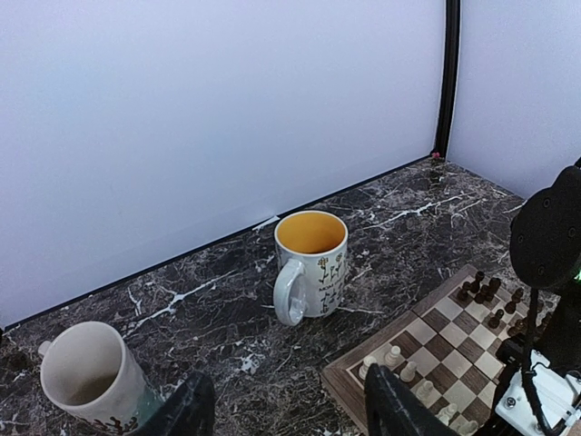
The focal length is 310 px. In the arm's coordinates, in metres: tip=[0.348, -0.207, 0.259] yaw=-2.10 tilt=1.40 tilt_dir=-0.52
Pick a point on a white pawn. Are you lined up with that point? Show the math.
White pawn: pixel (408, 372)
Going straight down, the gripper lands: below the image
Offset right in the image ≈ 0.115 m
Offset up in the image ≈ 0.100 m
Image right, in the arm's axes = (cos(yaw), sin(yaw)) = (cos(-2.10), sin(-2.10)) = (-0.505, -0.863)
Image up, in the arm's axes = (-sin(yaw), cos(yaw)) = (0.863, -0.505)
Move = offset right · image right + offset up · image up = 0.115 · (-0.505, -0.863) + 0.100 · (0.863, -0.505) = (0.028, -0.150) m
Target = tip + move = (0.348, -0.207) + (0.028, -0.150) = (0.376, -0.357) m
Length of the move = √(0.028² + (-0.150)²) = 0.153 m
Lined up (within 0.02 m)? 0.153 ≥ 0.02, so no
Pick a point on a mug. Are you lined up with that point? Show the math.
Mug: pixel (310, 236)
Going straight down, the gripper lands: below the image
Offset right in the image ≈ 0.022 m
Offset up in the image ≈ 0.282 m
Image right, in the arm's axes = (cos(yaw), sin(yaw)) = (cos(-2.10), sin(-2.10)) = (-0.505, -0.863)
Image up, in the arm's axes = (-sin(yaw), cos(yaw)) = (0.863, -0.505)
Move = offset right · image right + offset up · image up = 0.022 · (-0.505, -0.863) + 0.282 · (0.863, -0.505) = (0.232, -0.161) m
Target = tip + move = (0.348, -0.207) + (0.232, -0.161) = (0.580, -0.368) m
Length of the move = √(0.232² + (-0.161)²) = 0.282 m
Lined up (within 0.02 m)? 0.282 ≥ 0.02, so no
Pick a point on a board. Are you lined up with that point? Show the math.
Board: pixel (445, 333)
Going straight down, the gripper lands: below the image
Offset right in the image ≈ 0.181 m
Offset up in the image ≈ 0.150 m
Image right, in the arm's axes = (cos(yaw), sin(yaw)) = (cos(-2.10), sin(-2.10)) = (-0.505, -0.863)
Image up, in the arm's axes = (-sin(yaw), cos(yaw)) = (0.863, -0.505)
Move = offset right · image right + offset up · image up = 0.181 · (-0.505, -0.863) + 0.150 · (0.863, -0.505) = (0.038, -0.232) m
Target = tip + move = (0.348, -0.207) + (0.038, -0.232) = (0.386, -0.439) m
Length of the move = √(0.038² + (-0.232)²) = 0.235 m
Lined up (within 0.02 m)? 0.235 ≥ 0.02, so no
